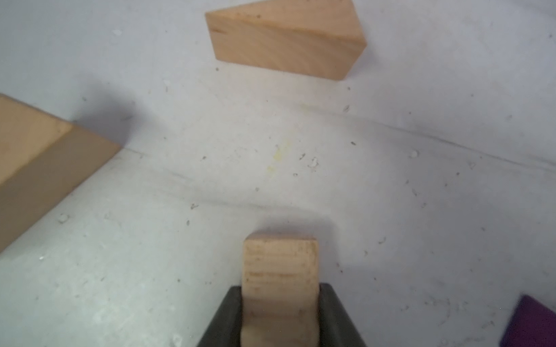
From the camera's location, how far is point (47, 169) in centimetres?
8.1

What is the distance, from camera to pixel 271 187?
108mm

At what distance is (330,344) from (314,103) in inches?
3.73

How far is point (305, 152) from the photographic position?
113 millimetres

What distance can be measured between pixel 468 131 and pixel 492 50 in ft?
0.17

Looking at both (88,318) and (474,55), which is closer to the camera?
(88,318)

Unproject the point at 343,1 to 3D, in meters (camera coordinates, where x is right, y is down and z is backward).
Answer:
(0.027, -0.067, -0.094)

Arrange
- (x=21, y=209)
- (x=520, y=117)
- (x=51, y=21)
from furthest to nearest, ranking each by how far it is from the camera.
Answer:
(x=520, y=117) > (x=51, y=21) > (x=21, y=209)

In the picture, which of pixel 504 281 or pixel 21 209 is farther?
pixel 504 281

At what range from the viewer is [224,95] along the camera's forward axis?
11.2 centimetres

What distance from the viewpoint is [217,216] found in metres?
0.10

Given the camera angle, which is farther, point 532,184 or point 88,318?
point 532,184

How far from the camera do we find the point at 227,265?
4.01 inches

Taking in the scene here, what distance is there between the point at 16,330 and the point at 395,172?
0.575 ft

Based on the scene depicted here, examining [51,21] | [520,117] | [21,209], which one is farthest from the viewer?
[520,117]

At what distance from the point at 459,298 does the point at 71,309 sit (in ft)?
0.57

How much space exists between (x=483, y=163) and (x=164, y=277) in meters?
0.17

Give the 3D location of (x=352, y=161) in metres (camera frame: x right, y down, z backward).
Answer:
(0.038, -0.006, -0.115)

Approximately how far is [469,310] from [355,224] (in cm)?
6.8

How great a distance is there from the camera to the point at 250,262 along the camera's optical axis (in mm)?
91

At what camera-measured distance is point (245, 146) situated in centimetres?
11.0

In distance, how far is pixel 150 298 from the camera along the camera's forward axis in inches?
3.84

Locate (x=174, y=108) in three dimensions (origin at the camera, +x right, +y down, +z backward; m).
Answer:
(-0.050, -0.029, -0.108)
